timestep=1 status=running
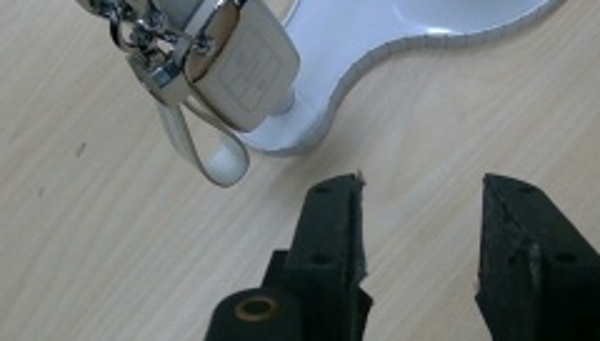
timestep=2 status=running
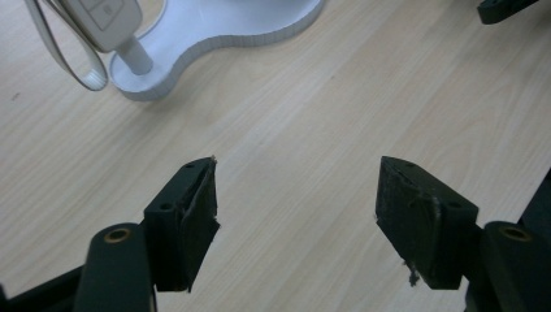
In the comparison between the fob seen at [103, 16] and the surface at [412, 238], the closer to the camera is the surface at [412, 238].
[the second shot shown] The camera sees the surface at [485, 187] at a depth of 9.0 inches.
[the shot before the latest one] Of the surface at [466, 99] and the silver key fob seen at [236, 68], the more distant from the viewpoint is the surface at [466, 99].
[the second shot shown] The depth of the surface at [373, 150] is 9.5 inches.
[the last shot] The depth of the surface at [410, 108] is 10.0 inches.
